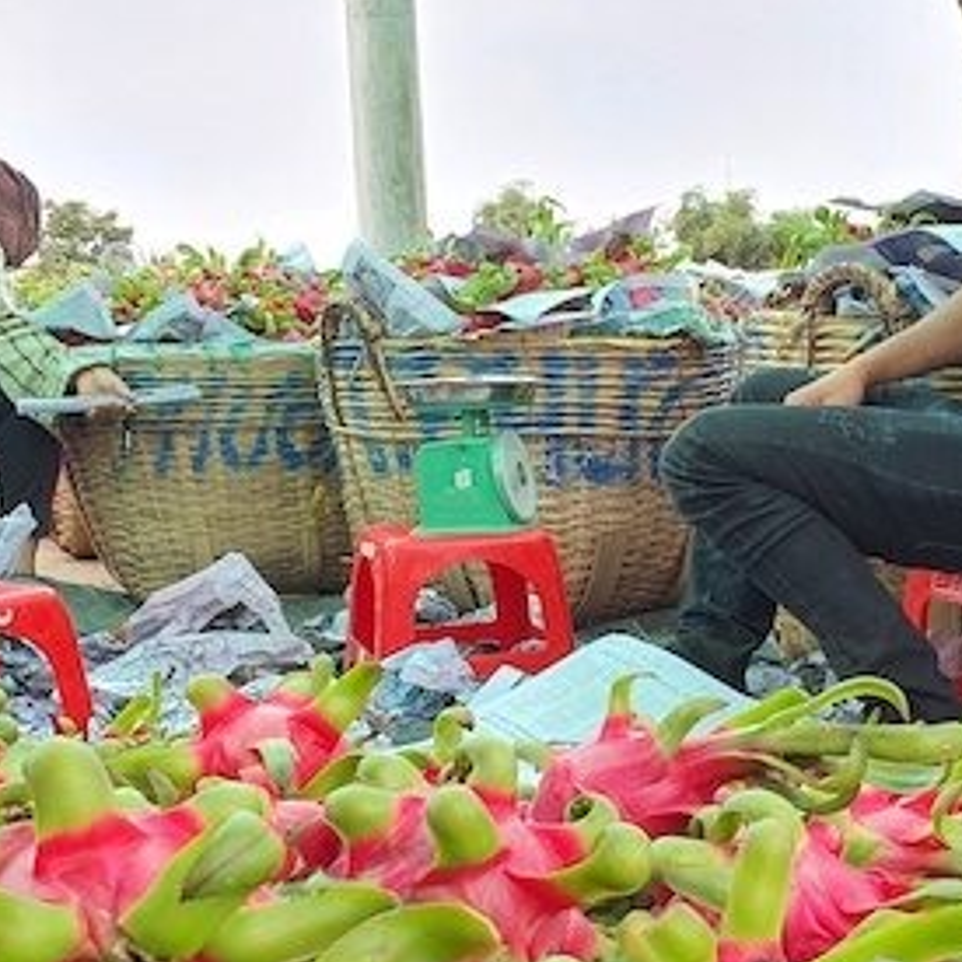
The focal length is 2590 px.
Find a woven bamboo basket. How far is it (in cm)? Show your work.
Location: (557, 435)
Edge pixels: (323, 379), (659, 477)
Span in the image = √((659 - 323)² + (477 - 379)²) = 350 px
Physical span ≈ 54.4 cm
Distance = focal length × physical span / span in the image = 2590 × 54.4 / 350 = 402.6 cm
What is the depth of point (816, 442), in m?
3.056
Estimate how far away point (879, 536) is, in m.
3.081
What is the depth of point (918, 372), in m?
3.395
